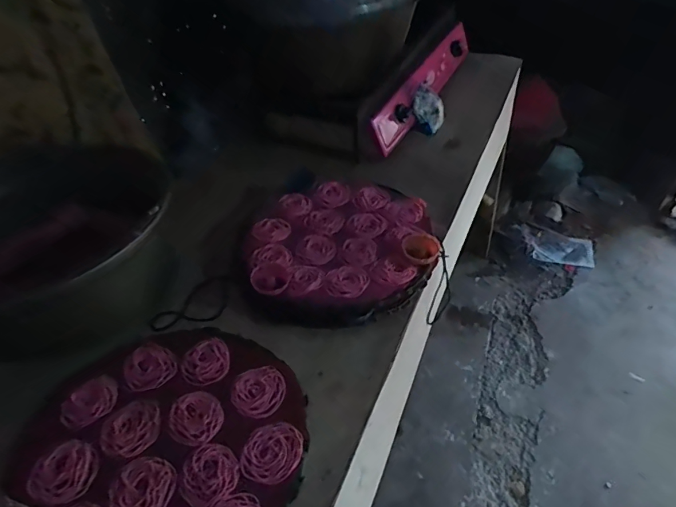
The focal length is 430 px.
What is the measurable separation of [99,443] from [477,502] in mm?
1207

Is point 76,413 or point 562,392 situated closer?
point 76,413

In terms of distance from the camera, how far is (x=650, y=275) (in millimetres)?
2026

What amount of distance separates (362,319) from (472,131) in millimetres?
816

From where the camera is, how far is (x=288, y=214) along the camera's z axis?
870mm

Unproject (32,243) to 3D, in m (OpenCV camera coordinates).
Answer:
(-0.660, -0.022, 0.937)

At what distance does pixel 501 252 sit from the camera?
2.21 metres

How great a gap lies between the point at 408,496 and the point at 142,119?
143.6cm

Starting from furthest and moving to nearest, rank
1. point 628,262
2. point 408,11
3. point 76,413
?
point 628,262
point 408,11
point 76,413

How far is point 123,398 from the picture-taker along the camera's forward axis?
2.049 feet

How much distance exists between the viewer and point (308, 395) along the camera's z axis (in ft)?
1.97

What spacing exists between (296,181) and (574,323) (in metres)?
1.49

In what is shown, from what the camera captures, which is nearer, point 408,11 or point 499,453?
point 408,11

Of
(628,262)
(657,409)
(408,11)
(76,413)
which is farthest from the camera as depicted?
(628,262)

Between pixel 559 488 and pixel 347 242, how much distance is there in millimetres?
1196

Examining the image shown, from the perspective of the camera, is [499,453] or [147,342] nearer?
[147,342]

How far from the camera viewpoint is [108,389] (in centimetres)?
63.0

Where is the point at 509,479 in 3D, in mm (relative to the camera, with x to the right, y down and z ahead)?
(556, 736, 1408)

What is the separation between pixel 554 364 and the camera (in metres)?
1.76

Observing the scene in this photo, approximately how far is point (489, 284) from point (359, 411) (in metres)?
1.66

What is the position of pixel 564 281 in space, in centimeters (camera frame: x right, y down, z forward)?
(106.5, 13.1, 204.1)

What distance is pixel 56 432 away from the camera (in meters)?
0.60

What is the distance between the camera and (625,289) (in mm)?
1982
